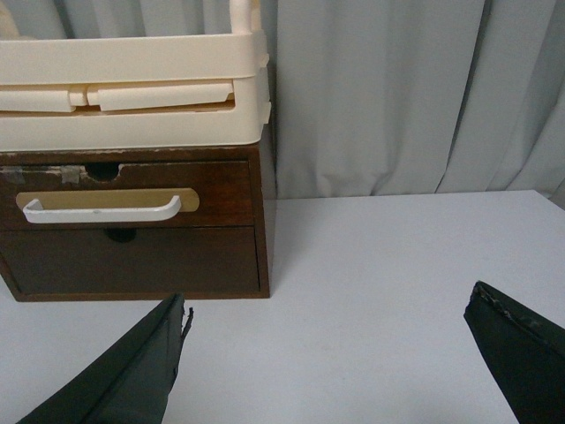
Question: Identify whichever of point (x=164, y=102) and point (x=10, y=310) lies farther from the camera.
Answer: point (x=10, y=310)

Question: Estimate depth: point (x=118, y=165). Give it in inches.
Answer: 14.9

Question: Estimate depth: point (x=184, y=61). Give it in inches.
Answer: 12.8

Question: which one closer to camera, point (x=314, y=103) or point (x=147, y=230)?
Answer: point (x=147, y=230)

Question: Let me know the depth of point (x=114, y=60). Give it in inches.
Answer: 12.8

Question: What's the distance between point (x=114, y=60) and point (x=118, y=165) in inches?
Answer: 4.2

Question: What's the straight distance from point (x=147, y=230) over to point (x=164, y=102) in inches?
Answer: 6.1

